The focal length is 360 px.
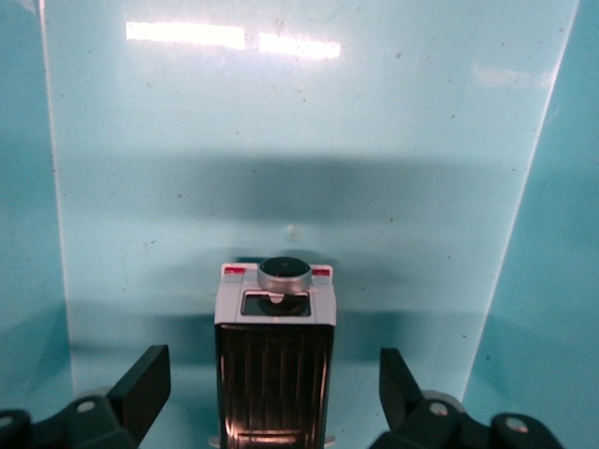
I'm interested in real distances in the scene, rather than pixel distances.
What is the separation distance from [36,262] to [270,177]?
0.11m

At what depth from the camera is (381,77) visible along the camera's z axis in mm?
153

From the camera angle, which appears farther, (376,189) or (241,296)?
(376,189)

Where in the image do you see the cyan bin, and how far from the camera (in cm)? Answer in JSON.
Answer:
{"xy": [282, 140], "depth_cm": 15.8}

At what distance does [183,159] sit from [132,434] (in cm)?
10.5

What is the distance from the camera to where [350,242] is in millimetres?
173

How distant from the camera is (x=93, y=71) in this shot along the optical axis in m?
0.15

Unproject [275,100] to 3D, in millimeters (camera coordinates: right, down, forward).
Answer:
(-11, -53, 153)

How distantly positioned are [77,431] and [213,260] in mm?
87

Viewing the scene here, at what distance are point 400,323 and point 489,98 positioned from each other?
0.12 m

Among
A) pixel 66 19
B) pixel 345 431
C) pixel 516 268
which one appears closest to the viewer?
pixel 66 19

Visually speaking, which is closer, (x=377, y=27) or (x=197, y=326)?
(x=377, y=27)

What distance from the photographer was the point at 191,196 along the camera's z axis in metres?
0.16

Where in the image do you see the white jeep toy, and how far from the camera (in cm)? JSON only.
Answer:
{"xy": [276, 347], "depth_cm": 13.2}

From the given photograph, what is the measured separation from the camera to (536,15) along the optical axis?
0.15 metres

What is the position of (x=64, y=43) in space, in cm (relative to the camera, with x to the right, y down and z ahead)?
(-9.5, -7.3, 14.3)

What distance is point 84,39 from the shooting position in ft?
0.47

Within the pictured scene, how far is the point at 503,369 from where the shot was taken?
0.17 metres

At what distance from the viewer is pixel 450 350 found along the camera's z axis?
19.4 cm
